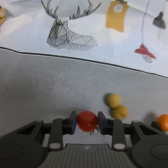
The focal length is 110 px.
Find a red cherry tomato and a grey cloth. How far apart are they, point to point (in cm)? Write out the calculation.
Red cherry tomato: pixel (87, 121), depth ≈ 14.0 cm
Grey cloth: pixel (31, 84), depth ≈ 19.2 cm
Gap in the image plane ≈ 11.8 cm
Depth gap = 19.2 - 14.0 = 5.2 cm
Straight-line distance = sqrt(gap in the image plane^2 + depth gap^2) = sqrt(11.8^2 + 5.2^2) = 12.9 cm
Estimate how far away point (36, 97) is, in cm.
18.5
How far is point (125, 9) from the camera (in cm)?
26.0
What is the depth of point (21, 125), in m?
0.16
